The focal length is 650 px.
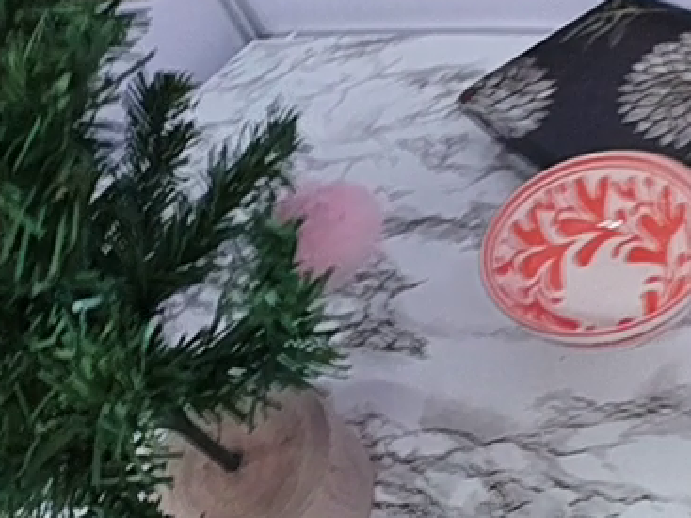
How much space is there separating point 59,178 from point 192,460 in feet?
0.676

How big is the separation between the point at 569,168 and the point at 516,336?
94mm

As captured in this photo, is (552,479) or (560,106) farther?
(560,106)

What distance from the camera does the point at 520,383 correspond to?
0.319 m

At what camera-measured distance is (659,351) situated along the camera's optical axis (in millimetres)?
291

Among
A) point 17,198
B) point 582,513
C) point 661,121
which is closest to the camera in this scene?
point 17,198

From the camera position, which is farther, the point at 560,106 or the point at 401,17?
the point at 401,17

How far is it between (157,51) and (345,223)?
498mm

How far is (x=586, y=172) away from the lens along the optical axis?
32.1cm

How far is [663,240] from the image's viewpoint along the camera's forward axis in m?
0.303

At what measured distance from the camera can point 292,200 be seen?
0.529 metres

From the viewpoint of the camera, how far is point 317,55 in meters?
0.716

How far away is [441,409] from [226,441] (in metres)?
0.111

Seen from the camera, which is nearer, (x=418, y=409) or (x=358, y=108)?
(x=418, y=409)

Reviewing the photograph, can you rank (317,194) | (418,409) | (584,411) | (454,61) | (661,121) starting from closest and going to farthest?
(584,411), (418,409), (661,121), (317,194), (454,61)

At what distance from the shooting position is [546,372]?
1.036 ft

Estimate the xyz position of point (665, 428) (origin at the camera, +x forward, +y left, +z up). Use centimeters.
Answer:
(26.3, -14.4, -7.8)

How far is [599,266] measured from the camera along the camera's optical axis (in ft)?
1.066

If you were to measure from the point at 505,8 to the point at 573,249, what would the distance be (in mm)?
348

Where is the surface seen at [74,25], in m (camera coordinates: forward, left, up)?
(0.145, 0.068, 0.057)

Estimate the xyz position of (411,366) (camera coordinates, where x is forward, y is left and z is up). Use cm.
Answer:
(35.8, -3.7, -6.0)

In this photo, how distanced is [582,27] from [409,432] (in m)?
0.348

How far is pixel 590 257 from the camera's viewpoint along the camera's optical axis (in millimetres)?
328
